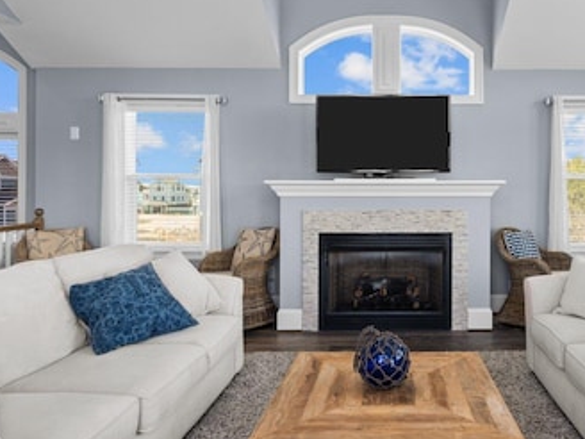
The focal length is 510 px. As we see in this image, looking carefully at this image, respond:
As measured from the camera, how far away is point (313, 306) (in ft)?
15.6

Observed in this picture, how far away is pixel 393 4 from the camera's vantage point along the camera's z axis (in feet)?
16.3

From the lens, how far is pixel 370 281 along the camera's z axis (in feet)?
15.8

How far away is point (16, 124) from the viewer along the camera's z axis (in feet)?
19.1

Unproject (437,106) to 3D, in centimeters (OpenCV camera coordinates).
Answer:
(138, -106, 461)

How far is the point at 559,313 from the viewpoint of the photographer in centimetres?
306

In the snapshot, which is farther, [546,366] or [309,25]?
[309,25]

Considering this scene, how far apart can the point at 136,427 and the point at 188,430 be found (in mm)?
602

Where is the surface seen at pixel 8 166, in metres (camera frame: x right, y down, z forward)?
(-2.84, -0.56, 5.95)

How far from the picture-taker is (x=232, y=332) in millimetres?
3324

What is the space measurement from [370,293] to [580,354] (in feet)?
8.33

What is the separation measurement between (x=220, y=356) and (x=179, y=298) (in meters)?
0.47

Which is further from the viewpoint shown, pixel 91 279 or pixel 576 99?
pixel 576 99

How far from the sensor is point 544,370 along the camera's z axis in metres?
2.92

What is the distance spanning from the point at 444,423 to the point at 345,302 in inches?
116

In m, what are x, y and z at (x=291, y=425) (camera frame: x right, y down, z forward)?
(0.02, 0.77, 1.99)

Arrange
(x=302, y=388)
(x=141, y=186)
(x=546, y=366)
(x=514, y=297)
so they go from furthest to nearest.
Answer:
(x=141, y=186) → (x=514, y=297) → (x=546, y=366) → (x=302, y=388)

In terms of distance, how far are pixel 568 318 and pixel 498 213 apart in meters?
2.12

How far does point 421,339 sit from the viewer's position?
4.30 m

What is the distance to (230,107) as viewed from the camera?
5318mm

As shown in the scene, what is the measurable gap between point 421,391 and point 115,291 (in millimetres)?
1666

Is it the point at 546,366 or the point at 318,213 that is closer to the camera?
the point at 546,366

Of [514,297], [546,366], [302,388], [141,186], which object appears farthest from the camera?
[141,186]
